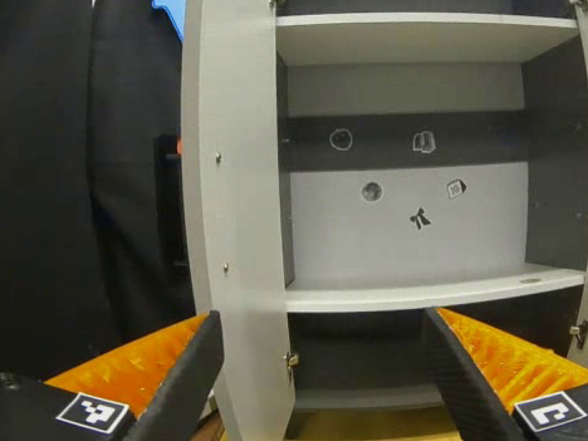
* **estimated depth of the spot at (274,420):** 16.8 in.
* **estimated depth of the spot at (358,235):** 30.2 in.
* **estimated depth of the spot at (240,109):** 14.0 in.
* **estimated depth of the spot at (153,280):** 41.6 in.
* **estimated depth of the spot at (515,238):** 29.2 in.
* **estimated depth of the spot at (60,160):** 33.7 in.
